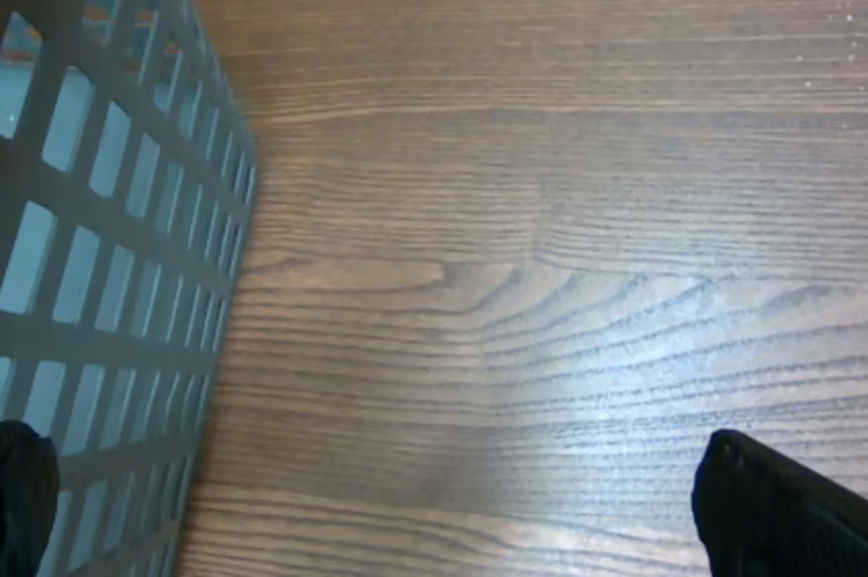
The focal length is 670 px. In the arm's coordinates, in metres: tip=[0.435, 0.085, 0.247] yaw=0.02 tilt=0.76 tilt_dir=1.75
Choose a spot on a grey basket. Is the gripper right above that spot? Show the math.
Grey basket: at (17, 134)
Spot straight below the gripper: (433, 436)
Offset right in the image ≈ -0.077 m
Offset up in the image ≈ 0.065 m
Image right, in the arm's axes = (cos(yaw), sin(yaw)) = (cos(0.02), sin(0.02)) = (1.000, 0.020)
Image up, in the arm's axes = (-sin(yaw), cos(yaw)) = (-0.020, 1.000)
Move = offset right × image right + offset up × image up = -0.077 × (1.000, 0.020) + 0.065 × (-0.020, 1.000) = (-0.078, 0.063) m
New position = tip + move = (0.435, 0.085) + (-0.078, 0.063) = (0.357, 0.148) m
Length of the move = √((-0.078)² + 0.063²) = 0.100 m
Lined up (within 0.02 m)? 0.100 ≥ 0.02, so no
